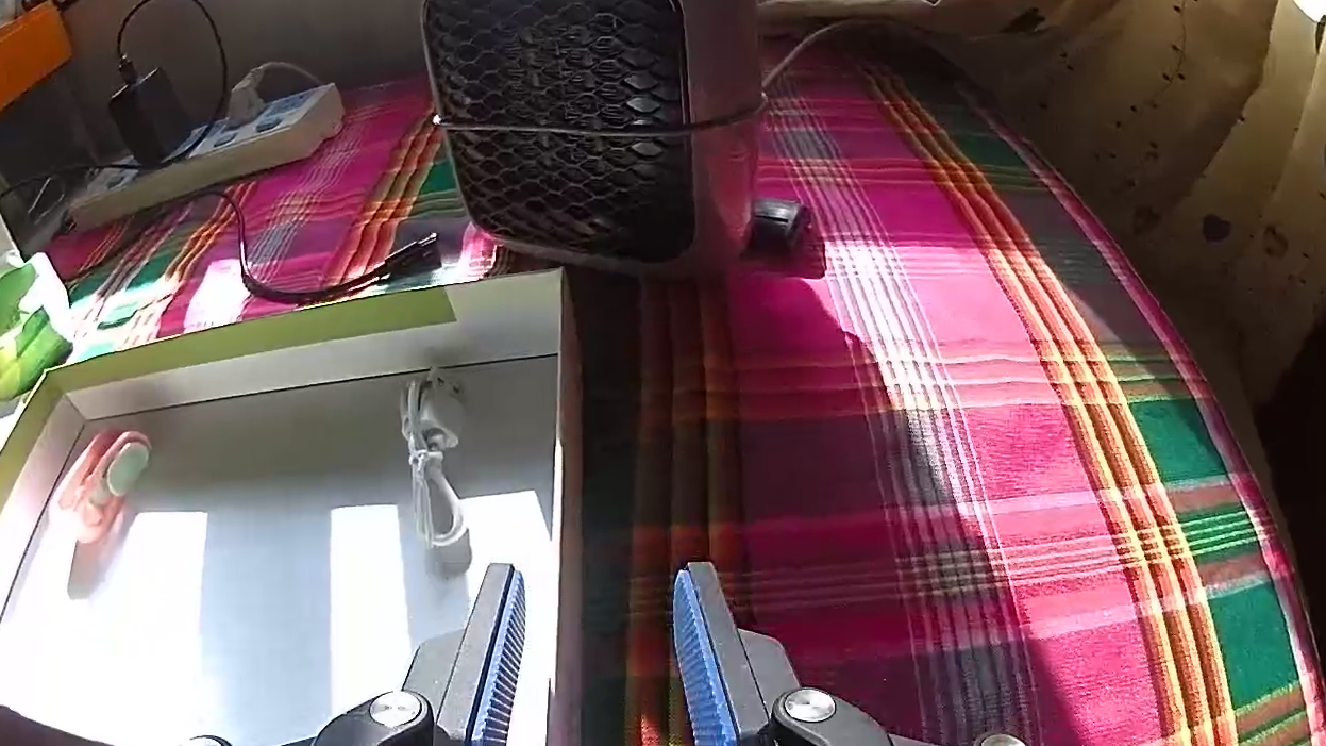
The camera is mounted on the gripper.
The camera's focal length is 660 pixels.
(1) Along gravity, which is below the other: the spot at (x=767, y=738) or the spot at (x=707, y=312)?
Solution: spot at (x=707, y=312)
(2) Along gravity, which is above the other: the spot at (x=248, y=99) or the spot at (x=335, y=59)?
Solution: spot at (x=248, y=99)
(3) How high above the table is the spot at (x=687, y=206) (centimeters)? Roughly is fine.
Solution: 4
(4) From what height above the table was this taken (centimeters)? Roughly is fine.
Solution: 15
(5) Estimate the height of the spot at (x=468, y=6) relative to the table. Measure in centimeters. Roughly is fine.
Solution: 11
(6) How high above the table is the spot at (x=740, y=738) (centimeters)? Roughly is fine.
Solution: 7
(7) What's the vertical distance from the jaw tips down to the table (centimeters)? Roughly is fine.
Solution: 3
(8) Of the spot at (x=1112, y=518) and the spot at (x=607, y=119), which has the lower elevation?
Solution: spot at (x=1112, y=518)
